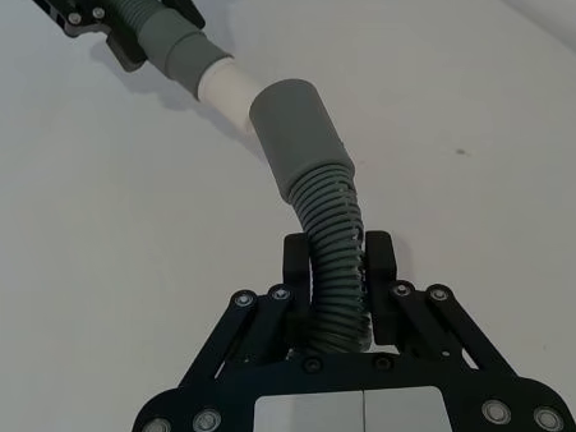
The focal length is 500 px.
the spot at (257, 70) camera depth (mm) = 306
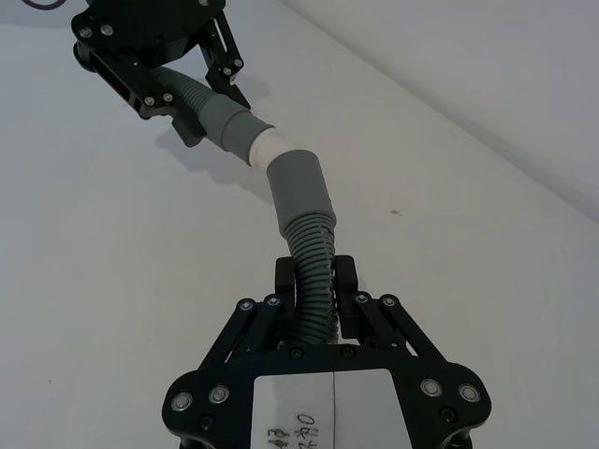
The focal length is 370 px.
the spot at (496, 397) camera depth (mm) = 192
